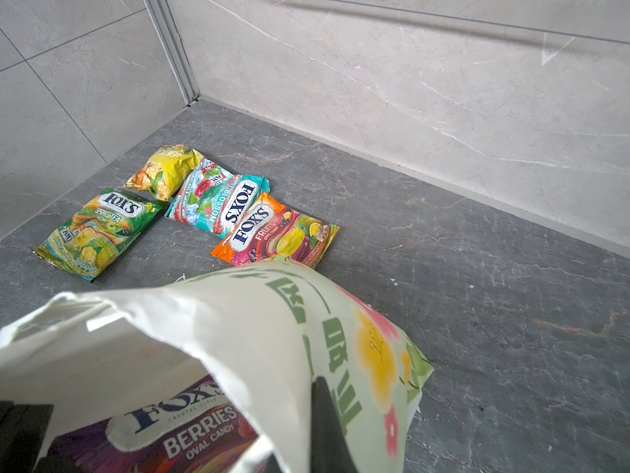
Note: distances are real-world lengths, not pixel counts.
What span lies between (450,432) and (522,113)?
1.282 ft

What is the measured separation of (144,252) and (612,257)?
72.4cm

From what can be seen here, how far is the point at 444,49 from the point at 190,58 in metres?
0.607

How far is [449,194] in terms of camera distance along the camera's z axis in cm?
46.9

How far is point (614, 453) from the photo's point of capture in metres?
0.272

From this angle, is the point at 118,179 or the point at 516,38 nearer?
the point at 516,38

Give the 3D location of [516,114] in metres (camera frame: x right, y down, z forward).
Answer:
(0.282, -0.158, 0.371)

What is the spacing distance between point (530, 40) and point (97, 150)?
0.826 meters

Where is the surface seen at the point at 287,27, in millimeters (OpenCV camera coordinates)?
(-50, -349, 475)

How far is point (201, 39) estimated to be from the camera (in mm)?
610

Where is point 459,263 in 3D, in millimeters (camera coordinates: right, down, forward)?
(215, 38, 395)

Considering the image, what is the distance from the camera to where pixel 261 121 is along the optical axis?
2.056 ft

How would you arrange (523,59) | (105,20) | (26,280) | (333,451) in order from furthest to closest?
(105,20), (26,280), (523,59), (333,451)

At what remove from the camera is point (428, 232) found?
428 mm

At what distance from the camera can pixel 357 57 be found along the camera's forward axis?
0.440 metres

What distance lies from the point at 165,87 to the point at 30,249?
46.1 cm

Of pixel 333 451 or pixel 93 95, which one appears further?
pixel 93 95

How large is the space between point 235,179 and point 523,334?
1.581 feet

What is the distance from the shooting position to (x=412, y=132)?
18.66 inches

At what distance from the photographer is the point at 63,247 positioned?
1.398 feet

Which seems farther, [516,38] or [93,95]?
[93,95]

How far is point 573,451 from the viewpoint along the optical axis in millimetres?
274

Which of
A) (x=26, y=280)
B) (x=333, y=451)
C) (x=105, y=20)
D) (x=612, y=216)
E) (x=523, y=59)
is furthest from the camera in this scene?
(x=105, y=20)
